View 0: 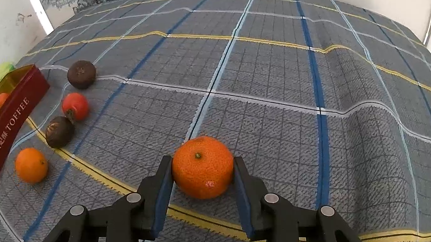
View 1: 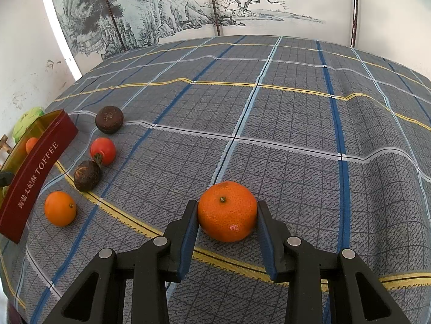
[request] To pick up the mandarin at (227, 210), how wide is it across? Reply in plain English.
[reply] It measures about 3.6 centimetres.
